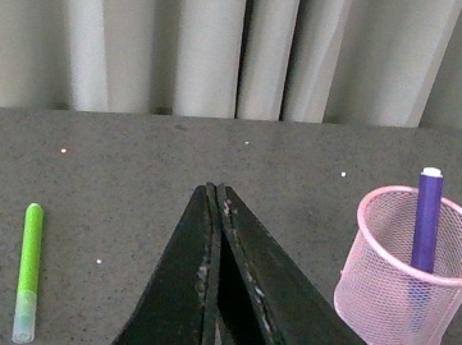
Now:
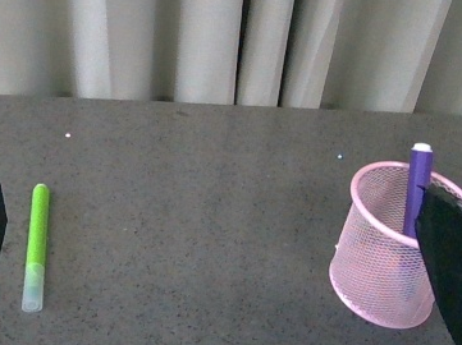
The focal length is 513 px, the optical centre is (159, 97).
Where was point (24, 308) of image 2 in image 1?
[15, 339]
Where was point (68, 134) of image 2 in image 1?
[63, 150]
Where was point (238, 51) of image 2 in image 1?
[239, 63]
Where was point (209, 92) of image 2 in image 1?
[209, 105]
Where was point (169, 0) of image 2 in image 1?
[168, 10]
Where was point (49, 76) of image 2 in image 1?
[44, 86]
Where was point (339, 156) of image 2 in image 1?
[343, 174]
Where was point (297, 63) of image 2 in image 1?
[300, 75]
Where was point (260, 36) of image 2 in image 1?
[262, 48]
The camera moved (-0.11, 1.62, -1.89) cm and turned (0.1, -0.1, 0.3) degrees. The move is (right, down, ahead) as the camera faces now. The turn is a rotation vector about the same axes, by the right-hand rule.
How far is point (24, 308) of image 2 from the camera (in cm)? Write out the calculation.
Same point in image 1: (15, 339)
Lens distortion: small
Corrected for the turn = (15, 339) rotated by (-0.1, 0.1, -0.3) degrees = (17, 341)
Disparity in y = 341 - 308 = 33 px
Pixels from centre = 341 - 97 = 244 px
Depth = (focal length × move down - pixels from centre × move ahead) / disparity = (513 × 1.62 - 244 × (-1.89)) / 33 = (831.06 - (-461.16)) / 33 = 1292.22 / 33 = 39.2 cm
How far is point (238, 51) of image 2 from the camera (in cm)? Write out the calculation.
Same point in image 1: (239, 63)
Lens distortion: small
Corrected for the turn = (239, 63) rotated by (-0.1, 0.1, -0.3) degrees = (240, 63)
Disparity in y = 63 - 51 = 12 px
Pixels from centre = 63 - 97 = -34 px
Depth = (focal length × move down - pixels from centre × move ahead) / disparity = (513 × 1.62 - (-34) × (-1.89)) / 12 = (831.06 - 64.26) / 12 = 766.8 / 12 = 63.9 cm
